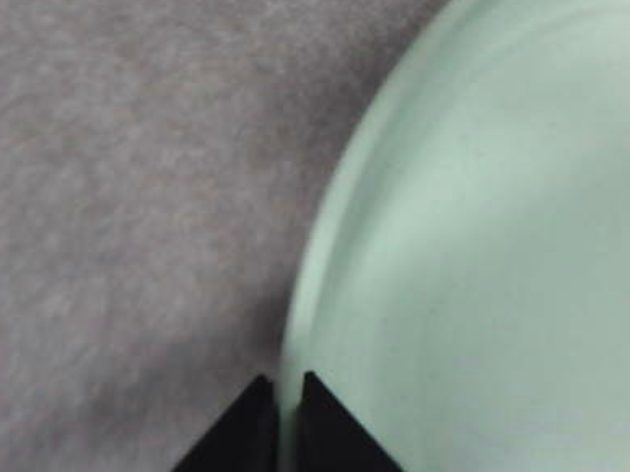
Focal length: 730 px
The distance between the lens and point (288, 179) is 6.6 inches.
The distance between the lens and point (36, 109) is 6.1 inches.
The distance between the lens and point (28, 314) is 6.3 inches.
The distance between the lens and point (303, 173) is 6.6 inches.
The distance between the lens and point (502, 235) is 6.3 inches.
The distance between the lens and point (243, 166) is 6.5 inches.
